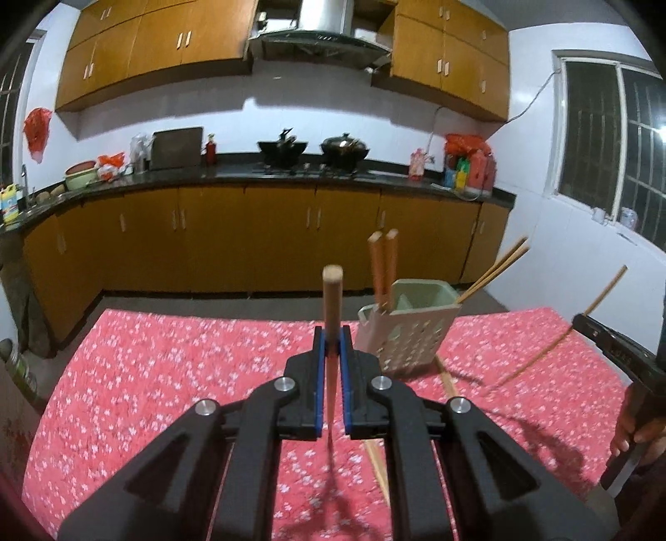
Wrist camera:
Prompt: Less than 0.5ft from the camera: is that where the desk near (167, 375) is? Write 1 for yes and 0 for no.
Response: 0

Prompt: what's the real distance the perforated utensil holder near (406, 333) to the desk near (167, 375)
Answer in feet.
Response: 1.2ft

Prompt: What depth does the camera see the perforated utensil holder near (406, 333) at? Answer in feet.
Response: 1.0ft

